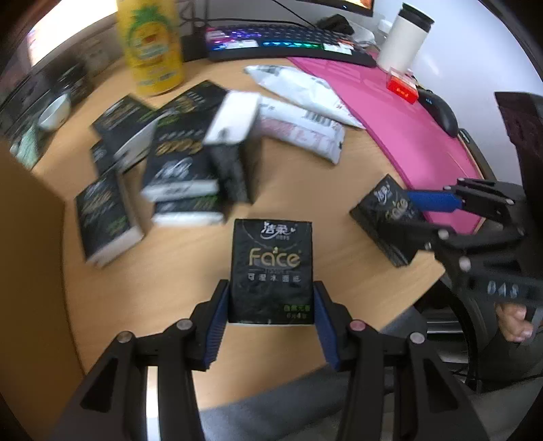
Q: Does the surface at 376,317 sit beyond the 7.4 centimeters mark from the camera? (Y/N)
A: Y
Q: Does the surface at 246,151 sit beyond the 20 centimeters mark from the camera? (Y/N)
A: N
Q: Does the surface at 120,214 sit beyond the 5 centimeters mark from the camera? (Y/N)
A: Y
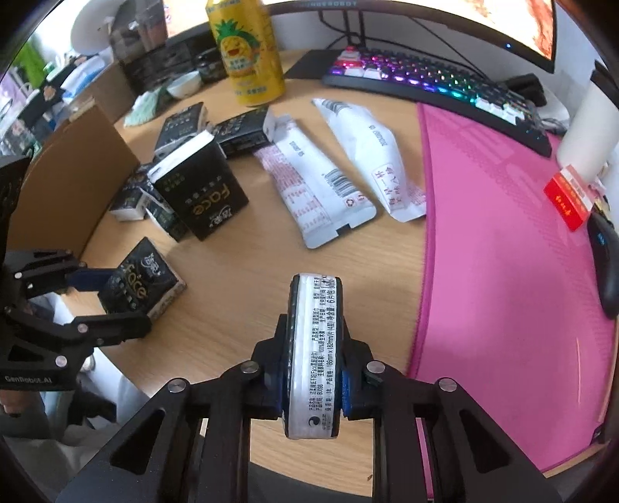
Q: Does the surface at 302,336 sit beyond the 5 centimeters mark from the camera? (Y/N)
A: Y
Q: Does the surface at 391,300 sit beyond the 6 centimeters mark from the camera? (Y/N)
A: Y
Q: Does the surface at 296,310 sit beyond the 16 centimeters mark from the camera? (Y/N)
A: N
